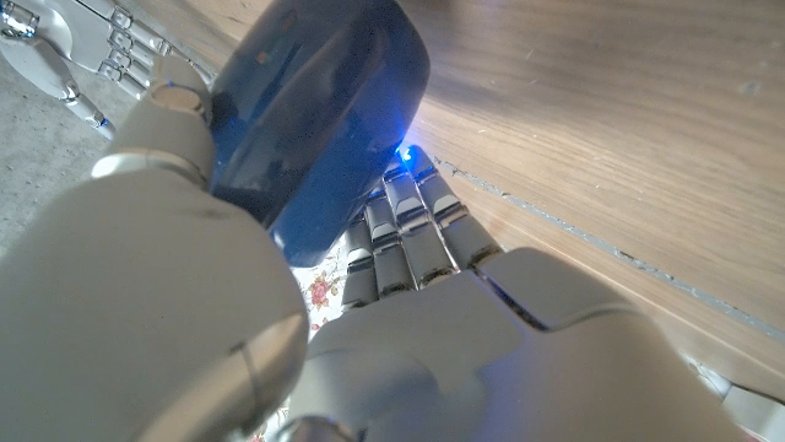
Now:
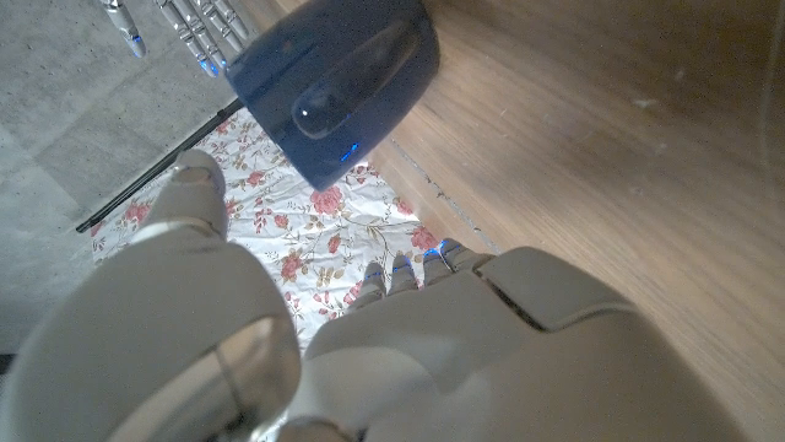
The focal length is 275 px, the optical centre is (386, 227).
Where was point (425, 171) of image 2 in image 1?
[432, 153]
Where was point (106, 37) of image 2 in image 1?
[76, 132]
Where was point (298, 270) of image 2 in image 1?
[328, 293]
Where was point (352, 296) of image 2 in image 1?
hidden
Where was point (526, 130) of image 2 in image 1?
[565, 65]
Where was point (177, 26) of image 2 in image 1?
[139, 95]
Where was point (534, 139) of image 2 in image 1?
[577, 72]
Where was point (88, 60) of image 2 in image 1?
[68, 161]
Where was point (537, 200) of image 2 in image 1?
[586, 142]
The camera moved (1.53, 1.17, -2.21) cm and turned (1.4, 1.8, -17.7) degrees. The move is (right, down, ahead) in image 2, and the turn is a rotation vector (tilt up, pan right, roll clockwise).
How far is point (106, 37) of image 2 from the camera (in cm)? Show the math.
In image 1: (76, 132)
Lens distortion: small, but non-square pixels can throw off triangulation
Depth: about 70.2 cm
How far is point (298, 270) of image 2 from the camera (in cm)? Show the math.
In image 1: (328, 293)
Lens distortion: small
With the camera's turn undone = (328, 293) rotated by (-1.4, -1.8, 17.7) degrees = (300, 278)
Parallax in y = 278 - 270 = 8 px, too small to triangulate
Depth: about 64.9 cm
